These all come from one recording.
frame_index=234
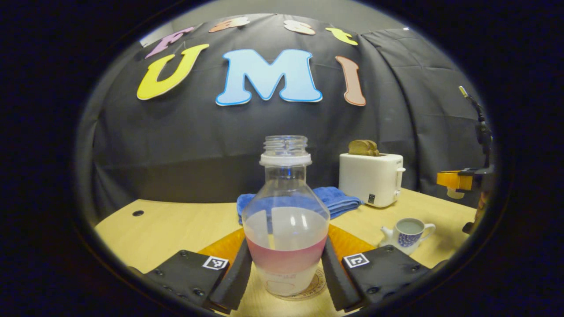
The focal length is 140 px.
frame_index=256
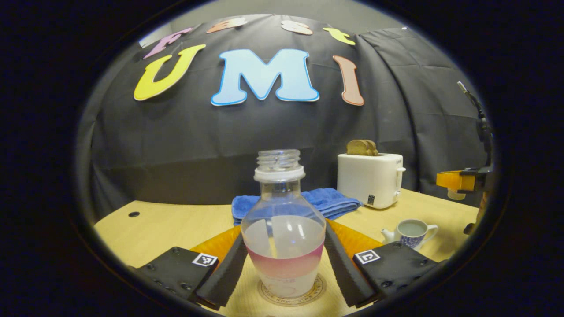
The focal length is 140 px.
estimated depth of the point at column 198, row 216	362 mm.
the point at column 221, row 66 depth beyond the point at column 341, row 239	295 mm.
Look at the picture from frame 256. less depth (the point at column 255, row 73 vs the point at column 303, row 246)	The point at column 303, row 246.
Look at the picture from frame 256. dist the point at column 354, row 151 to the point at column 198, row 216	569 mm.
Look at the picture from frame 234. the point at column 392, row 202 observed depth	329 mm.
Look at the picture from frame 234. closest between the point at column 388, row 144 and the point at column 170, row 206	The point at column 170, row 206.
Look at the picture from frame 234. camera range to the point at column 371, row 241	207 mm.
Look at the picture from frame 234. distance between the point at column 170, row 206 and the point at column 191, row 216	155 mm.
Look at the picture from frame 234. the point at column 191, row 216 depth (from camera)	354 mm.
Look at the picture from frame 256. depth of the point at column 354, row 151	431 mm.
